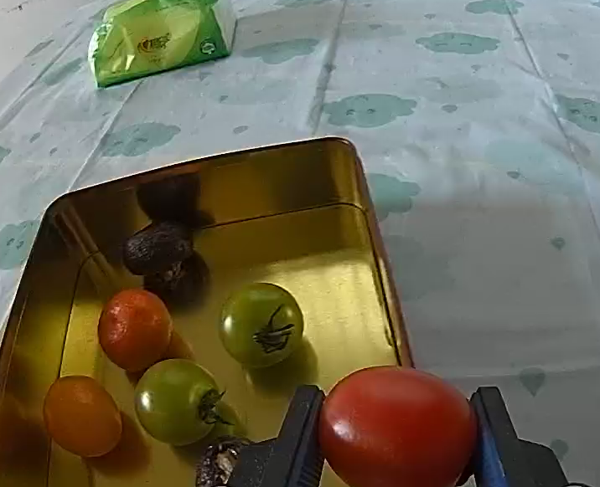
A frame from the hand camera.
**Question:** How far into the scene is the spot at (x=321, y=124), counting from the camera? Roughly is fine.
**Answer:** 35cm

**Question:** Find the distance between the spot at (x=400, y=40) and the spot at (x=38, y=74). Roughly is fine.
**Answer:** 42cm

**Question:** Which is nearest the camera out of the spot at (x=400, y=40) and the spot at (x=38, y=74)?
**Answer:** the spot at (x=400, y=40)

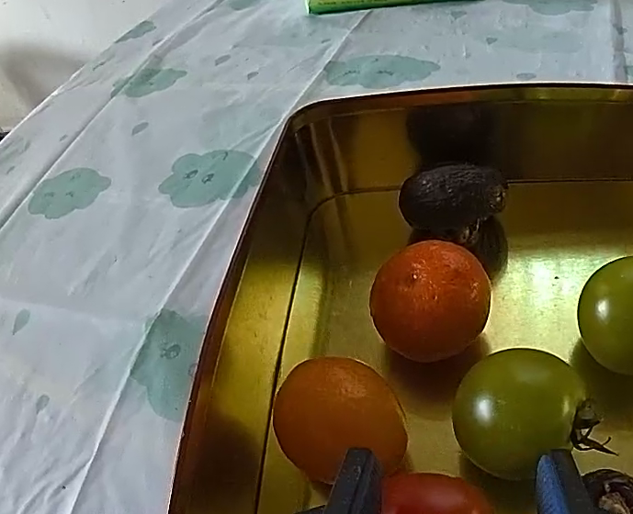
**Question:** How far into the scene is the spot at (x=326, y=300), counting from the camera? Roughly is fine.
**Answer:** 21cm

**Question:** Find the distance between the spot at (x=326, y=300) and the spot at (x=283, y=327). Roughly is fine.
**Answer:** 2cm

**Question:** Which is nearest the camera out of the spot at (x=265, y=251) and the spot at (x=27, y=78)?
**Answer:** the spot at (x=265, y=251)

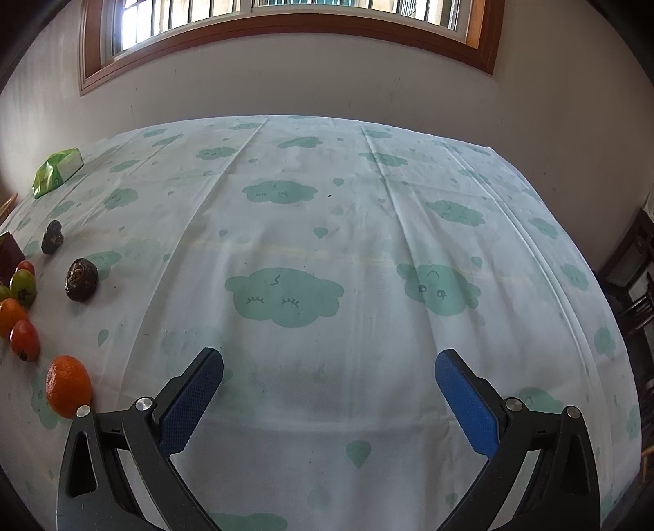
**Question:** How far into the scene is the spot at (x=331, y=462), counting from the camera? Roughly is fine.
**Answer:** 9cm

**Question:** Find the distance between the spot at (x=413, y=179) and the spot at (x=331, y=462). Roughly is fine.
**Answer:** 30cm

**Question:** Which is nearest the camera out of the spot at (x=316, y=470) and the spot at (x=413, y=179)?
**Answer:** the spot at (x=316, y=470)

